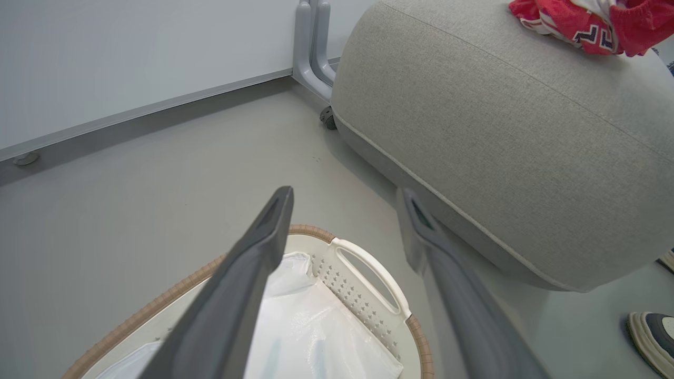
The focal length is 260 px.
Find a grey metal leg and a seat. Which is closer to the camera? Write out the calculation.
Grey metal leg: pixel (302, 48), depth: about 65.0 cm
Seat: pixel (499, 131), depth: about 32.9 cm
Comparison: 32.9 < 65.0
Closer: seat
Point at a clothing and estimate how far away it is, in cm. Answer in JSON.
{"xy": [558, 21], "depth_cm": 31.0}
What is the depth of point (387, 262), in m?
0.464
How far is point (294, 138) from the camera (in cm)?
62.2
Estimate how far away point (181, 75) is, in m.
0.496
